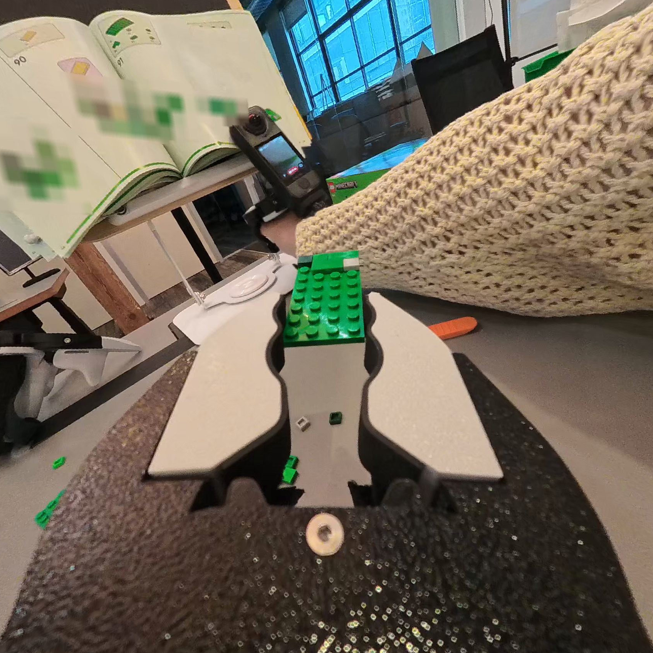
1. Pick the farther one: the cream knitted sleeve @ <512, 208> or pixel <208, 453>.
The cream knitted sleeve @ <512, 208>
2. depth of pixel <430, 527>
0.05 m
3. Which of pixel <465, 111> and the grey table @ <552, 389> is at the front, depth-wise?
The grey table @ <552, 389>
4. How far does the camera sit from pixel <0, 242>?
2.01 m
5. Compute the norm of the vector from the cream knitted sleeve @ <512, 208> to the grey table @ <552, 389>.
0.10 m
